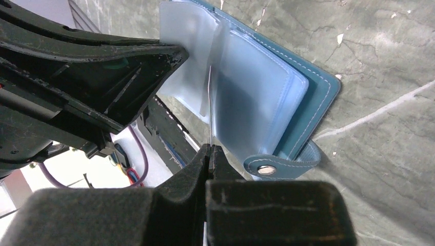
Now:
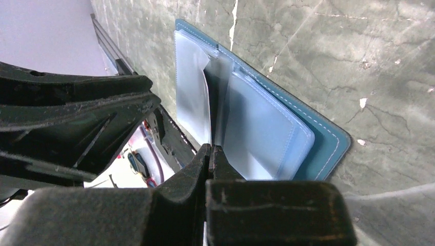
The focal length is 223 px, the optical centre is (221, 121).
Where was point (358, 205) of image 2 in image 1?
[336, 139]
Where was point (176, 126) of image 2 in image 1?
[161, 103]
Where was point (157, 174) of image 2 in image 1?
[140, 163]
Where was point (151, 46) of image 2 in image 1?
[137, 21]
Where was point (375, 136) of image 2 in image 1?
[350, 67]
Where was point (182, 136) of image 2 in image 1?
[167, 112]
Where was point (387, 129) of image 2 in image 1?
[359, 59]
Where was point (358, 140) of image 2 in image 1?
[336, 75]
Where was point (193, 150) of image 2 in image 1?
[179, 125]
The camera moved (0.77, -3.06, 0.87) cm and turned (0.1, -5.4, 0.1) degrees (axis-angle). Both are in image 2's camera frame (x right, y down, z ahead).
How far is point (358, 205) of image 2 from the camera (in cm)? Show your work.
Match in image 1: (336, 139)
Lens distortion: small
Without the rotation = (336, 139) rotated by (-0.1, 5.4, -0.1) degrees = (364, 140)
Shift in y = 140 - 205 = -65 px
Pixels from centre = 140 - 121 = 19 px
Depth = (focal length * move down - pixels from centre * move ahead) / shift = (223 * (-3.06) - 19 * 0.87) / (-65) = (-682.38 - 16.53) / (-65) = -698.91 / (-65) = 10.8 cm
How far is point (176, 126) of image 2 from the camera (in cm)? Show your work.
Match in image 1: (161, 103)
Lens distortion: small
Without the rotation = (161, 103) rotated by (-0.1, 5.4, -0.1) degrees = (183, 104)
Shift in y = 104 - 126 = -22 px
Pixels from centre = 104 - 121 = -17 px
Depth = (focal length * move down - pixels from centre * move ahead) / shift = (223 * (-3.06) - (-17) * 0.87) / (-22) = (-682.38 - (-14.79)) / (-22) = -667.59 / (-22) = 30.3 cm
